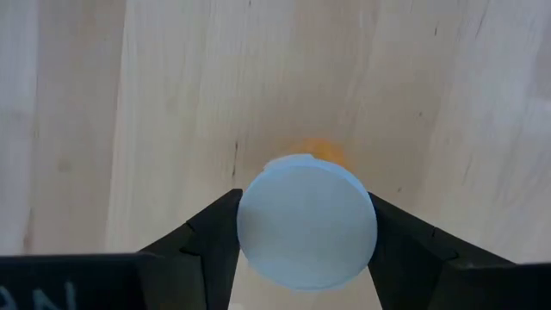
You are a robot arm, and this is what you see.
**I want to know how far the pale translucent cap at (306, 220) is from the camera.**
8.7cm

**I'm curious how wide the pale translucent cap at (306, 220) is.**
4.5cm

